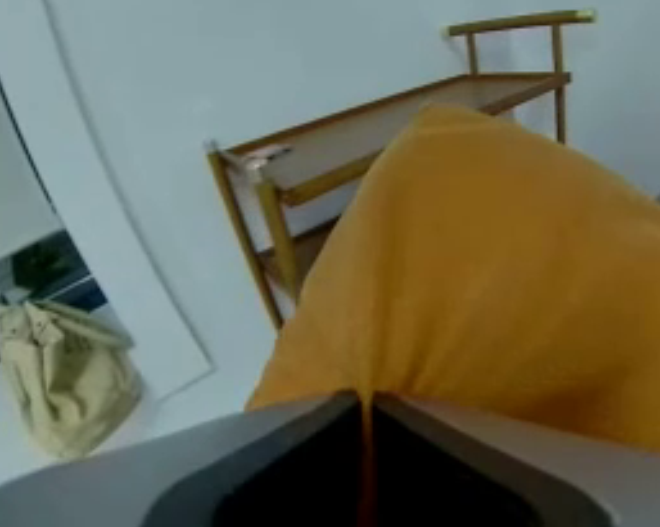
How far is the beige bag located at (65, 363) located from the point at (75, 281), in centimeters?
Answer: 46.9
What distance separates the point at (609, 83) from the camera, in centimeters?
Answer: 70.0
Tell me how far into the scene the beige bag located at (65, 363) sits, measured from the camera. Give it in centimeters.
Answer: 56.2
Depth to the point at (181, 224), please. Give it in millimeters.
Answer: 668
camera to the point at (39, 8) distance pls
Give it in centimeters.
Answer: 42.6
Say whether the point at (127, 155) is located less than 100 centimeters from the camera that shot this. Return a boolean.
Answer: true
